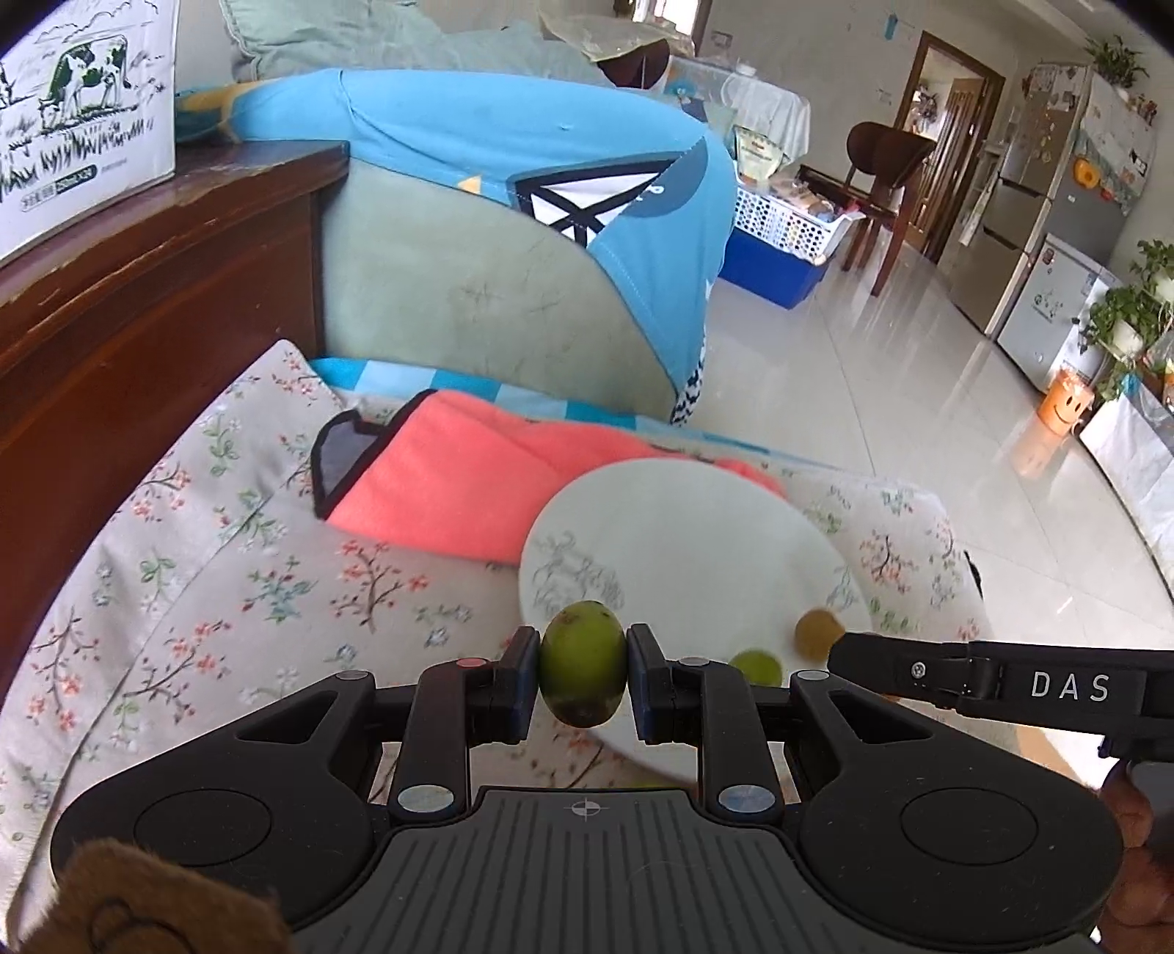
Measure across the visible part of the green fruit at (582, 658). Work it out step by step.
Physical span ≈ 3.2 cm
Edge pixels: (582, 602), (582, 727)
Span in the image = 727 − 602 = 125 px
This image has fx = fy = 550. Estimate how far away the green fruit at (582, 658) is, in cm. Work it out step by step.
Depth = focal length × physical span / span in the image = 550 × 3.2 / 125 = 14.1 cm
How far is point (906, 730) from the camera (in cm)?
7.3
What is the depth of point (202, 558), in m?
0.252
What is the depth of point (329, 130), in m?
0.313
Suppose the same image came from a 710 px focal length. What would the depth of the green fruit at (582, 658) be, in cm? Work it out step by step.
Depth = focal length × physical span / span in the image = 710 × 3.2 / 125 = 18.2 cm
